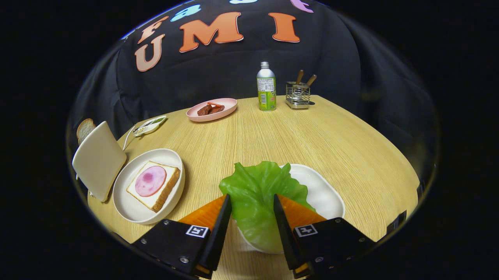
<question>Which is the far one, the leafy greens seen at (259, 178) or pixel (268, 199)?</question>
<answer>leafy greens seen at (259, 178)</answer>
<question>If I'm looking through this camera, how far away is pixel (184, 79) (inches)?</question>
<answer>23.3</answer>
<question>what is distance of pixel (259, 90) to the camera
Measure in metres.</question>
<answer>0.402</answer>
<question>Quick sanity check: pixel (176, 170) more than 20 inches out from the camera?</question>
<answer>Nope</answer>
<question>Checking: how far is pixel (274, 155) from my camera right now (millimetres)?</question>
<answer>250</answer>
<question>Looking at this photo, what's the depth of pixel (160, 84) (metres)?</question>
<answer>0.592</answer>
